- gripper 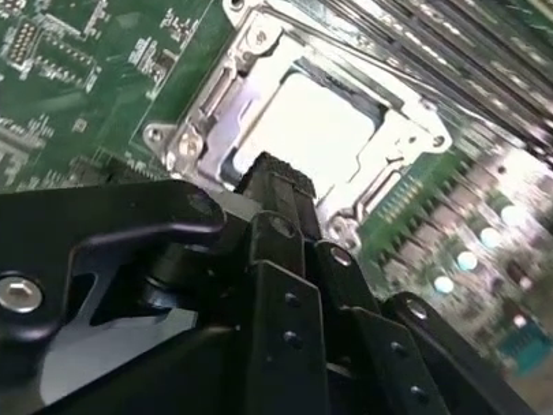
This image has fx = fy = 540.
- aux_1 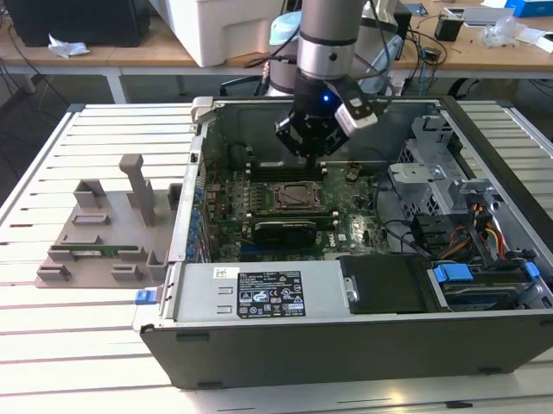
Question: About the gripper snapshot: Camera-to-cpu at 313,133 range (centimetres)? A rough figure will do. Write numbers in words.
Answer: Twenty centimetres

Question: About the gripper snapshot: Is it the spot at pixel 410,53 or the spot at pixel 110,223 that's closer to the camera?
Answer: The spot at pixel 110,223

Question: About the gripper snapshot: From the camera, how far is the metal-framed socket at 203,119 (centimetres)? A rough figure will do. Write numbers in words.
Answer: Twenty centimetres

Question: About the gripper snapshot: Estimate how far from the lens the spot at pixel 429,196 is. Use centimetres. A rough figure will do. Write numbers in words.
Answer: Twenty-three centimetres

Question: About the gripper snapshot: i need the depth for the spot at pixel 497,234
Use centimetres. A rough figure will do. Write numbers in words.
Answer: Twenty-four centimetres

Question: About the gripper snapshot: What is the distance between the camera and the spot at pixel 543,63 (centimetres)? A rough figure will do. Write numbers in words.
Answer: Twenty-one centimetres

